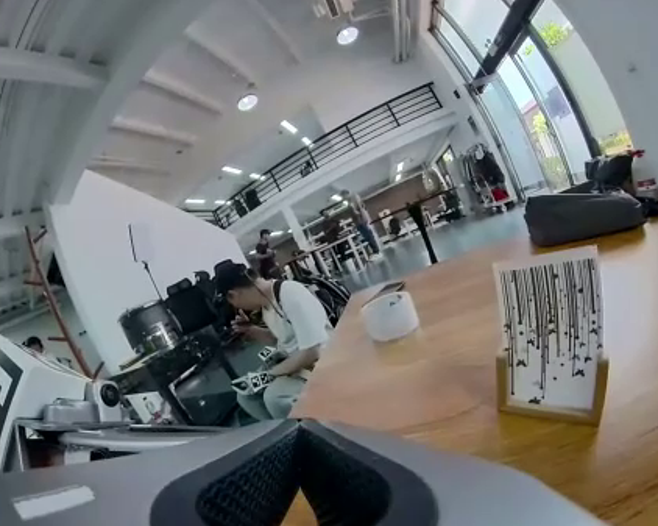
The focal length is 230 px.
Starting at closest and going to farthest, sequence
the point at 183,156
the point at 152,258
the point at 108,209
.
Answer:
the point at 152,258 < the point at 108,209 < the point at 183,156

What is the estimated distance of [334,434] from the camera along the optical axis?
7.9cm

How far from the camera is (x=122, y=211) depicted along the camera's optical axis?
2741 mm

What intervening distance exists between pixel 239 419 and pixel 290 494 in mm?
1420

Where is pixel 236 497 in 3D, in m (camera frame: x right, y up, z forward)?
(-0.028, -0.074, 0.049)

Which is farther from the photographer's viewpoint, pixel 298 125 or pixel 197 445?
pixel 298 125

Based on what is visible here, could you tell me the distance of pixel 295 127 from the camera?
5767 mm

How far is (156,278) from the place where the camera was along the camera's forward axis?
2.714 meters

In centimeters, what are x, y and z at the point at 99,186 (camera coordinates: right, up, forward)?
(-329.3, 127.4, 251.0)

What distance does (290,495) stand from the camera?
7.4 centimetres

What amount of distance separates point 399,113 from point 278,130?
3063 mm

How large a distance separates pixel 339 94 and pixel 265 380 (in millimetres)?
6591

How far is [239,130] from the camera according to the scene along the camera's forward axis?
5.432m

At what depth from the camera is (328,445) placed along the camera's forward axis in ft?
0.241

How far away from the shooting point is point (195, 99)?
437.0 centimetres

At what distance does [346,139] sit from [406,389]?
642.2 cm

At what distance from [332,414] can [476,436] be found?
191 mm

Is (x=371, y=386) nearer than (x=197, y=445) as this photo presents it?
No

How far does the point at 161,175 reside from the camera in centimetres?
511.0

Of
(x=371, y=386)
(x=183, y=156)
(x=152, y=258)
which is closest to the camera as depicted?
(x=371, y=386)

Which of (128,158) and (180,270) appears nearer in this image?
(180,270)

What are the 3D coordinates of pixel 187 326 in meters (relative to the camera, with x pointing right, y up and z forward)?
(-1.694, -0.737, 2.450)

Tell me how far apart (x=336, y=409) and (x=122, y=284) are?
3.068 meters
